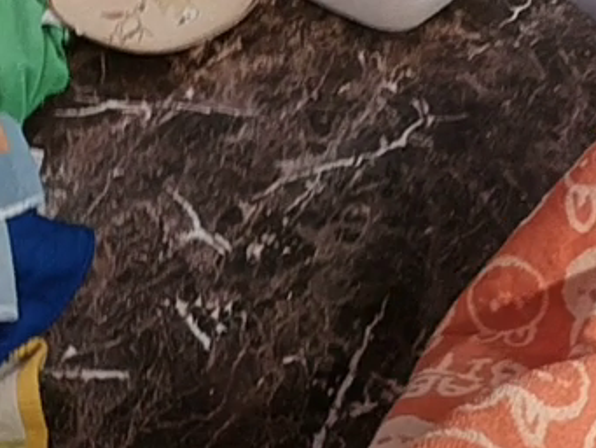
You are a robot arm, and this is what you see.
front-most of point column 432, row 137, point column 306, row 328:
point column 306, row 328
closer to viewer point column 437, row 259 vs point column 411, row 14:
point column 437, row 259
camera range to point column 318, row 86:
52.5 cm
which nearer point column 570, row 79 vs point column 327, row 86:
point column 327, row 86
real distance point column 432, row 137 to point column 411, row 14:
13.5 cm
